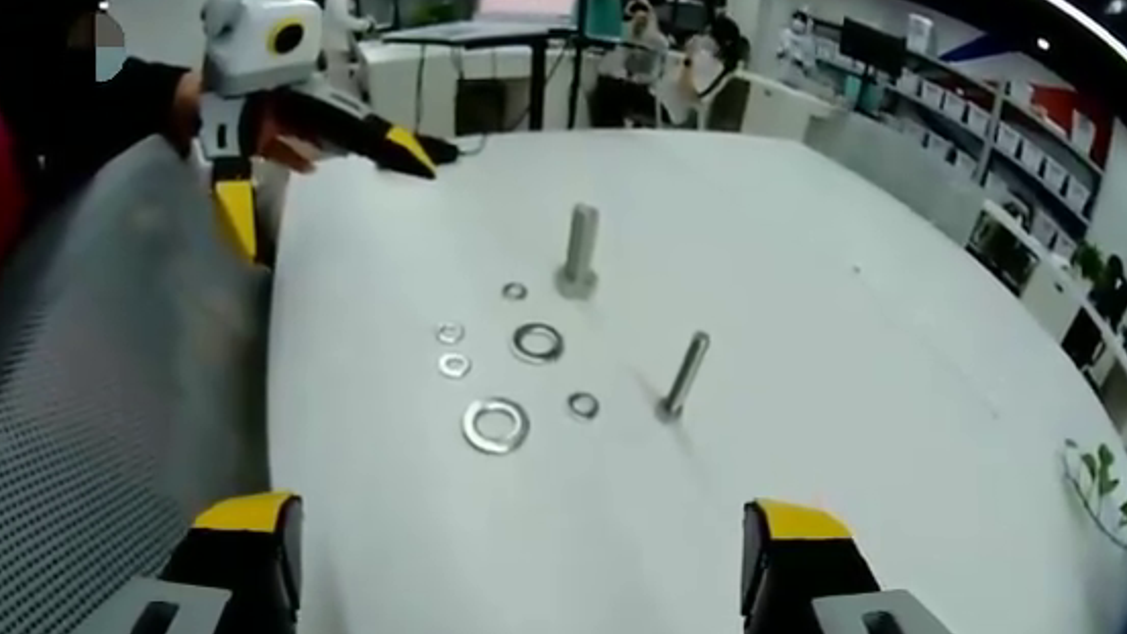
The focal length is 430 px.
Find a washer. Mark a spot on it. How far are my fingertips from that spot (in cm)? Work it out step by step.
Where the fingertips would meet: at (517, 515), depth: about 12.5 cm
Washer: at (492, 445), depth: about 22.1 cm
Ahead = object depth - fingertip depth = 22.1 - 12.5 = 9.6 cm
Right of the fingertips: about -1.1 cm
Down from the fingertips: about 0.5 cm
Straight-line distance = sqrt(ahead^2 + right^2 + down^2) = sqrt(9.6^2 + (-1.1)^2 + 0.5^2) = 9.7 cm
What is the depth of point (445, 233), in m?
0.391
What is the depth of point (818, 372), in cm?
26.3
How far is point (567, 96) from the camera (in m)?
1.885
